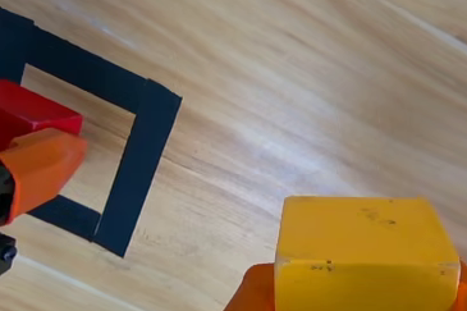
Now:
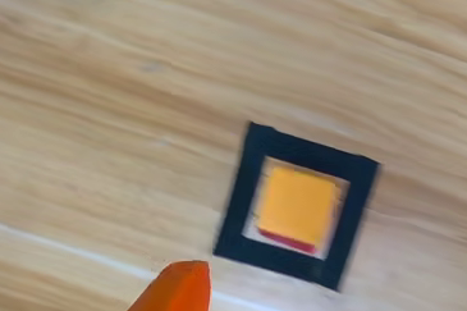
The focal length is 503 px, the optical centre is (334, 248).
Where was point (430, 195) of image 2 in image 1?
[247, 151]
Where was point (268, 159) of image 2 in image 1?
[25, 66]
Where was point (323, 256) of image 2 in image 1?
[100, 209]
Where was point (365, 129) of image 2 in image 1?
[160, 44]
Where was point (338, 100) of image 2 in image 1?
out of view
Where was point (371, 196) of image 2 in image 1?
[167, 140]
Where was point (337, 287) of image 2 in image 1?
[123, 252]
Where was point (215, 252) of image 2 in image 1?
out of view
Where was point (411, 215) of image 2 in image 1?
[219, 175]
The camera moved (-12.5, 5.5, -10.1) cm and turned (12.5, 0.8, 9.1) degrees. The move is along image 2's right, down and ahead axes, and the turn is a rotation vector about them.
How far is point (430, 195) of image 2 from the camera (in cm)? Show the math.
In image 1: (247, 151)
Lens distortion: small
With the camera's turn undone = (247, 151) rotated by (-12.5, -0.8, -9.1) degrees = (236, 277)
Shift in x = 236 - 430 = -194 px
Pixels from centre = 236 - 334 = -98 px
Depth = (focal length · move right - pixels from centre · move ahead) / shift = (503 · (-12.5) - (-98) · (-10.1)) / (-194) = (-6287.5 - 989.8) / (-194) = -7277.3 / (-194) = 37.5 cm
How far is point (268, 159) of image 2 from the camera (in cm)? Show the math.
In image 1: (25, 66)
Lens distortion: too large to triangulate
Depth ≈ 37.1 cm
